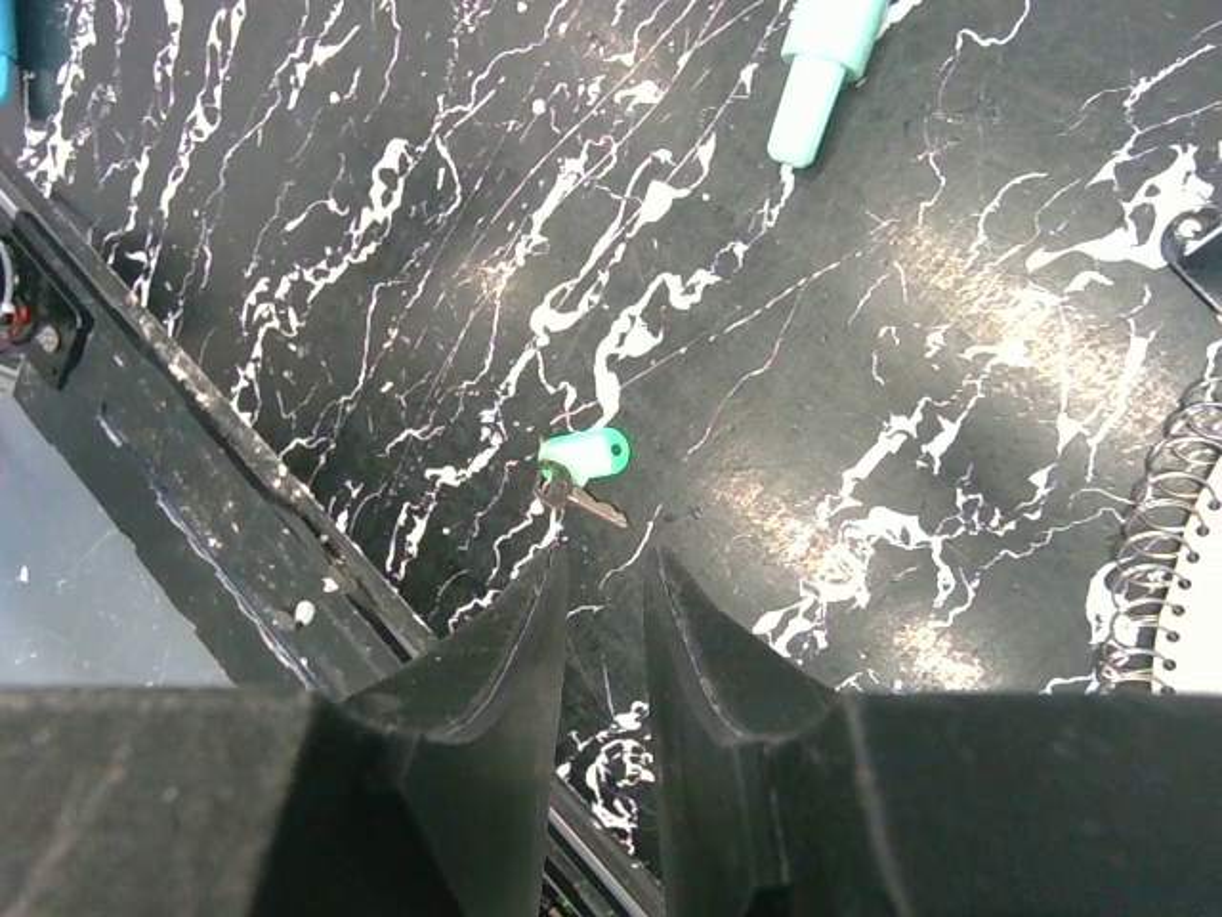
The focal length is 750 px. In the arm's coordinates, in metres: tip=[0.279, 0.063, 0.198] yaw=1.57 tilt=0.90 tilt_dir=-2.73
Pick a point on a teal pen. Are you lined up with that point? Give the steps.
Teal pen: at (833, 33)
Going straight down, the gripper lands at: (805, 490)
Error right in the picture ≈ 0.015 m
Error up in the picture ≈ 0.168 m
Picture right, in the arm's axes = (cos(yaw), sin(yaw)) = (cos(1.57), sin(1.57)) = (0.001, 1.000)
Picture up, in the arm's axes = (-sin(yaw), cos(yaw)) = (-1.000, 0.001)
Move = error right × picture right + error up × picture up = 0.015 × (0.001, 1.000) + 0.168 × (-1.000, 0.001) = (-0.168, 0.015) m
New position = tip + move = (0.279, 0.063) + (-0.168, 0.015) = (0.111, 0.078) m
Length of the move = √((-0.168)² + 0.015²) = 0.169 m
Lined up (within 0.02 m)? 0.169 ≥ 0.02, so no
